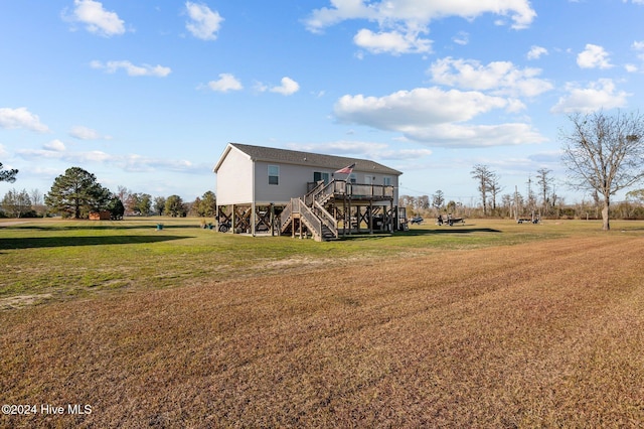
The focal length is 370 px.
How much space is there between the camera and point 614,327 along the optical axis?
18.5 feet

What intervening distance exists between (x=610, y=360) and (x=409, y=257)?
9596 millimetres

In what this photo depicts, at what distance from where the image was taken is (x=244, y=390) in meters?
3.68

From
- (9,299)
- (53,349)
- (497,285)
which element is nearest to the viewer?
(53,349)

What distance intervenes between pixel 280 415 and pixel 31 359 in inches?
131

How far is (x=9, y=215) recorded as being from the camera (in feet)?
207

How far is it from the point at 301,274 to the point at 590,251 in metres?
13.2

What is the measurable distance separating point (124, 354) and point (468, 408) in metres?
3.96

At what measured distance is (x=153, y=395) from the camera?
11.8 feet

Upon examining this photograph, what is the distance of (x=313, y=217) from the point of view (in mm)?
22500

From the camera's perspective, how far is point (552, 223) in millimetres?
53344

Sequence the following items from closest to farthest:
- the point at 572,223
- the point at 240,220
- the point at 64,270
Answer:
the point at 64,270
the point at 240,220
the point at 572,223

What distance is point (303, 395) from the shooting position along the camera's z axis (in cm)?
360

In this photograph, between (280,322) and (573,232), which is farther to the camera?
(573,232)

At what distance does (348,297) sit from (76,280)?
22.7ft

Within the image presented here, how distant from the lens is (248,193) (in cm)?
2736

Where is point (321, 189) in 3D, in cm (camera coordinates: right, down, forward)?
(-4, -177, 2641)

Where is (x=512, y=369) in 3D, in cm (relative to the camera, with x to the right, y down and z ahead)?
(217, 175, 419)

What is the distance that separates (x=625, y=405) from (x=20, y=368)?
6.28m

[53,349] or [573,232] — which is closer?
[53,349]

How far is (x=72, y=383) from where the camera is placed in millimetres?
3818

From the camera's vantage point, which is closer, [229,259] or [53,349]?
[53,349]

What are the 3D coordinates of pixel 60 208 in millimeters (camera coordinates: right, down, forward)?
(-39238, -832, 55406)
